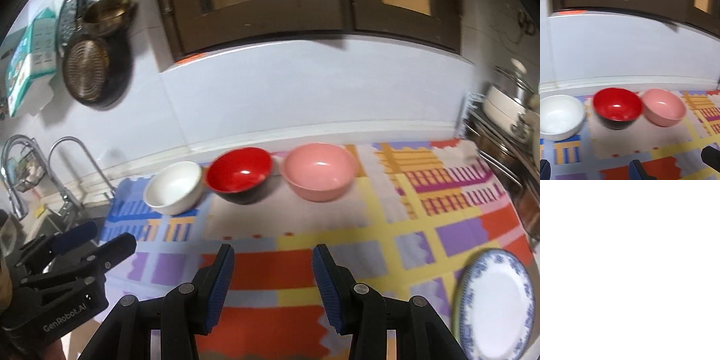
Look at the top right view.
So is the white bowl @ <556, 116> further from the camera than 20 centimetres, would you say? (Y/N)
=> Y.
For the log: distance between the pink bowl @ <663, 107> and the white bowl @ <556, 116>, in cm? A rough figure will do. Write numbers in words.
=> Thirty centimetres.
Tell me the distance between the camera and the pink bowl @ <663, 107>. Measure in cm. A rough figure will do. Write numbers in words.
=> Forty-four centimetres.
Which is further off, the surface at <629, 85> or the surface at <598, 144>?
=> The surface at <629, 85>.
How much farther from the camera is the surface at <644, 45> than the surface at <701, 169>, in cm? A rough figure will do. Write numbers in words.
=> Thirteen centimetres.
